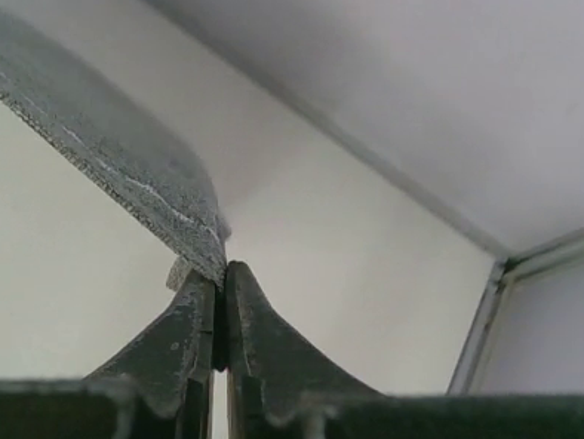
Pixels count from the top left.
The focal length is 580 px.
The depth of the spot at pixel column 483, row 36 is 60.7 cm.
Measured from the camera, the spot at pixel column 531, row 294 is 77.3 cm away.
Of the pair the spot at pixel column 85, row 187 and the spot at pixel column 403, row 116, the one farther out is the spot at pixel column 403, row 116.
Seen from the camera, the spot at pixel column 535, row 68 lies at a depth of 61.1 cm.
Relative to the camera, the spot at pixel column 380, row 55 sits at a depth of 67.9 cm.
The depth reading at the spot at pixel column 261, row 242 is 67.3 cm.
